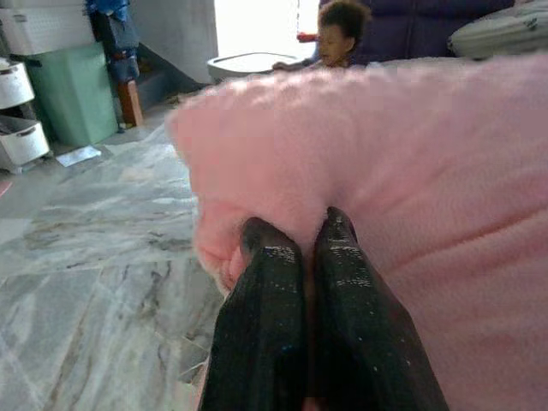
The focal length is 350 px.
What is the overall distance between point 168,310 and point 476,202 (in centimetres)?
113.6

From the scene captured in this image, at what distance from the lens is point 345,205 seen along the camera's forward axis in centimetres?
10.3

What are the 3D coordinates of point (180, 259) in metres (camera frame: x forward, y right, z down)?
(1.300, -0.367, 0.212)

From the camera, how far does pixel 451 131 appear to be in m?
0.131

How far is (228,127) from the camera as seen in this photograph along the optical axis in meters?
0.126

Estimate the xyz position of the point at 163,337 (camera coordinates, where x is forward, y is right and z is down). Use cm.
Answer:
(102.7, -33.9, 39.9)

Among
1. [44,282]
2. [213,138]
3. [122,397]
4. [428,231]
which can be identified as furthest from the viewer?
[44,282]

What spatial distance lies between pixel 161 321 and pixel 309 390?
1126mm

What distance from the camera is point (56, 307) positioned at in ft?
3.653

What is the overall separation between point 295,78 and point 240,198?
68 mm

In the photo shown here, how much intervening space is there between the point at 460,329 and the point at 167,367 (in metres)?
1.028

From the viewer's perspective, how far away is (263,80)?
146 mm

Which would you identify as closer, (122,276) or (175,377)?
(175,377)

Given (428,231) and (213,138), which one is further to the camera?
(213,138)

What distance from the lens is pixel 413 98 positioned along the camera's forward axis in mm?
144

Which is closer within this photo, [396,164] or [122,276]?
[396,164]

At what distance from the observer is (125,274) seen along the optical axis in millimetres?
1237

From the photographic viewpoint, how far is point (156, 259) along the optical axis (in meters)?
1.300

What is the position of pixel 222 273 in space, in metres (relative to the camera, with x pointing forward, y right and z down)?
(0.114, -0.018, 0.023)

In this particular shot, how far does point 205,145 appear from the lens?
0.436 feet

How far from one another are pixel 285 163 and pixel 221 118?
0.051 meters

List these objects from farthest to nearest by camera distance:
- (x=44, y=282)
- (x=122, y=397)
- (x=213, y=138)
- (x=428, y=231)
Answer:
(x=44, y=282), (x=122, y=397), (x=213, y=138), (x=428, y=231)

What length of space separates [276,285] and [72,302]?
1298 millimetres
